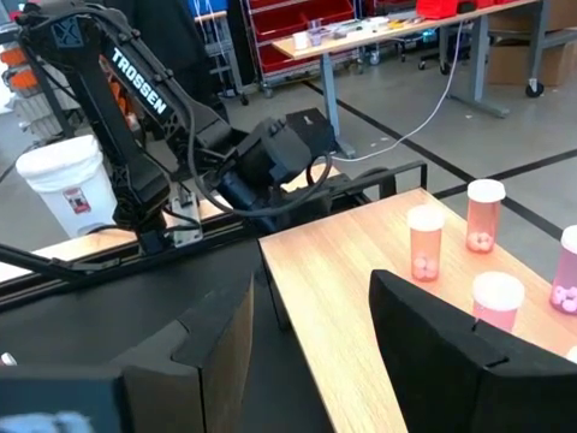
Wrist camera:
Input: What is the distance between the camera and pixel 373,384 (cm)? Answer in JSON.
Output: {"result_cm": 26.0}
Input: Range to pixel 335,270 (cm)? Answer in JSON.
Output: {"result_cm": 36.2}
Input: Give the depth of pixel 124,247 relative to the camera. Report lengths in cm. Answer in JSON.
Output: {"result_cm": 69.3}
